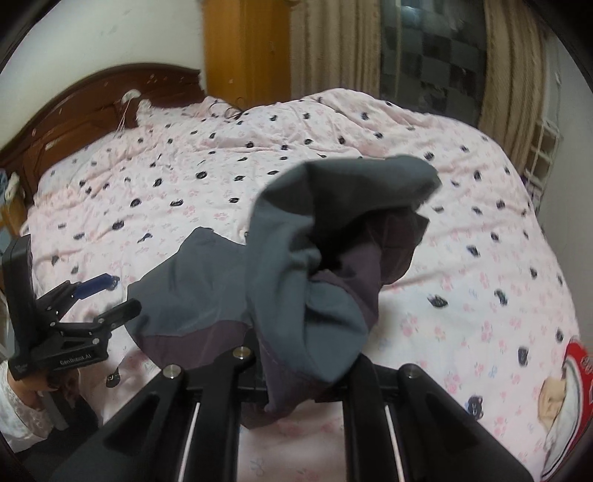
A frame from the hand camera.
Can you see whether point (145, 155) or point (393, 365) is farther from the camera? point (145, 155)
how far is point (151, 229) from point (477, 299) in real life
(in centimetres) 57.7 cm
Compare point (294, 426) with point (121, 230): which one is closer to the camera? point (294, 426)
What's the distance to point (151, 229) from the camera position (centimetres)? 38.4 cm
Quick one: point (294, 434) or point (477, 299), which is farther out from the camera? point (477, 299)
